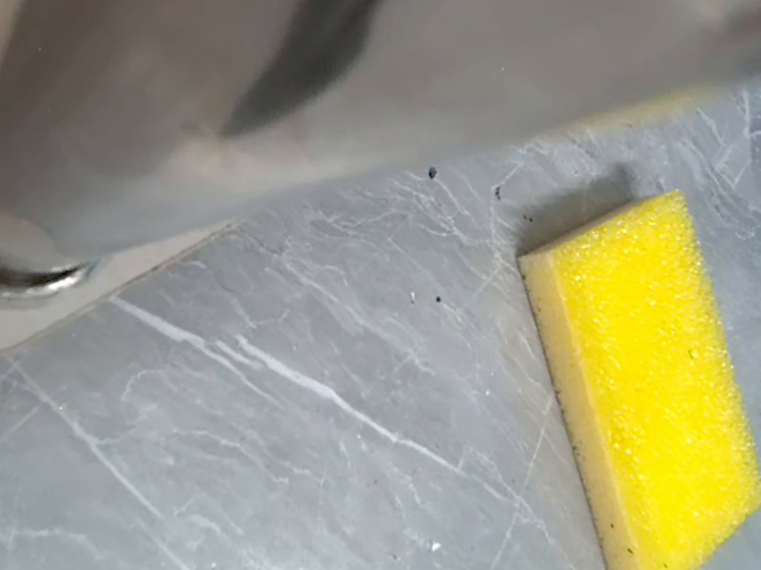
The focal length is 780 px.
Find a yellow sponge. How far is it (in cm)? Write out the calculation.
Position in the image: (620, 279)
Endpoints: (600, 221), (699, 565)
Apparent size = √((699 - 600)² + (565 - 221)²) = 358 px
Physical size ≈ 12.1 cm
Depth = focal length × physical size / apparent size = 780 × 12.1 / 358 = 26.4 cm
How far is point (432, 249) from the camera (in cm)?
25.2
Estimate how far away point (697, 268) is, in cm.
30.0
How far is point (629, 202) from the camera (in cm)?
31.1
